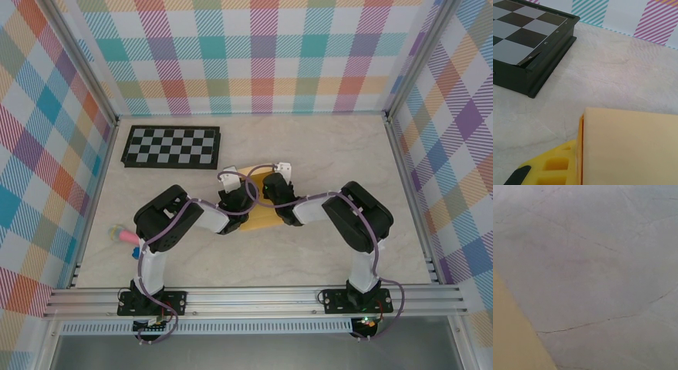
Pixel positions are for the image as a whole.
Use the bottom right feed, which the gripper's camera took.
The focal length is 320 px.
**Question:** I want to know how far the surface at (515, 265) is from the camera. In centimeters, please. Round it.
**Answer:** 16

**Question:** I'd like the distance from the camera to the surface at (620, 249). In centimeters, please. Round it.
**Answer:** 16

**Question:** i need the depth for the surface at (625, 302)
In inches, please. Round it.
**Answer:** 6

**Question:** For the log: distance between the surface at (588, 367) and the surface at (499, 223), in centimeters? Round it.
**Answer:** 10

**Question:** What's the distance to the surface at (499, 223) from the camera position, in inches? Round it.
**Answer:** 7

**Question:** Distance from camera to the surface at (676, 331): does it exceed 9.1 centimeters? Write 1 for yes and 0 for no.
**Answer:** 1

